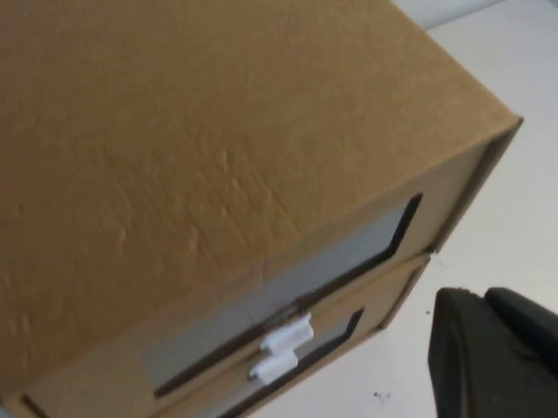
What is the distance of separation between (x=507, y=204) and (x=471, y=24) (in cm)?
24.9

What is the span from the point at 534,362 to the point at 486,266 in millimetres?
380

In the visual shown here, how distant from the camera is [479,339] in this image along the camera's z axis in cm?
9.1

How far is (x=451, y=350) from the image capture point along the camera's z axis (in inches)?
4.02

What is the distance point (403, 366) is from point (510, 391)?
33.6 cm

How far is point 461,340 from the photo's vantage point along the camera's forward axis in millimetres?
93

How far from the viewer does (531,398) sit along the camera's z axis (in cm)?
7.4

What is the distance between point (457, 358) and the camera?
0.316ft

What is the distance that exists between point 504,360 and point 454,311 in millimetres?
19

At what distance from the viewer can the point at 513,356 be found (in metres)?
0.086

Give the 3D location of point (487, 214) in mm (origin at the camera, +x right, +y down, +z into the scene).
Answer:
(181, 0, 469)

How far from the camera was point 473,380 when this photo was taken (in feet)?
0.260

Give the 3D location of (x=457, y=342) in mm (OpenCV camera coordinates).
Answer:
(32, 23, 96)

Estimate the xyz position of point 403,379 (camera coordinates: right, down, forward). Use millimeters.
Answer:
(89, 121, 390)

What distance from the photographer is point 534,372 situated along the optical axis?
3.24 inches

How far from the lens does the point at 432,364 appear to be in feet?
0.386
